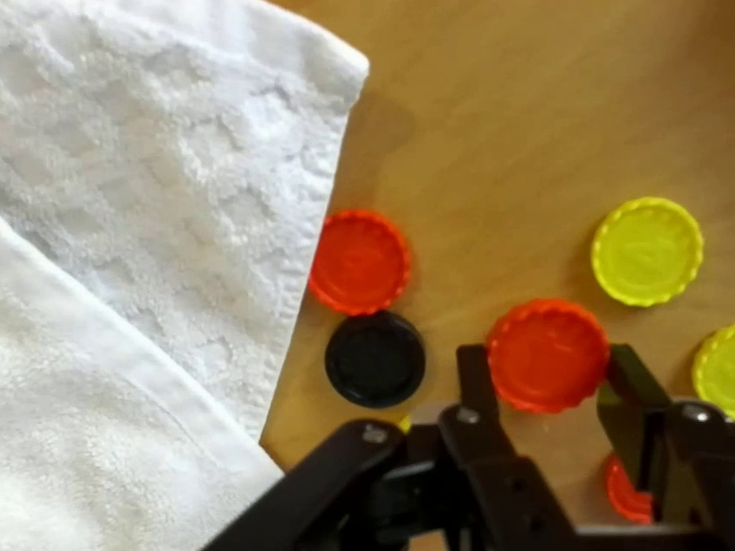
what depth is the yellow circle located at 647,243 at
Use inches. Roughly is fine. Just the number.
7
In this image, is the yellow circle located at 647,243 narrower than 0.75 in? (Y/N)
N
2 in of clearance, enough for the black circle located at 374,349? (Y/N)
Y
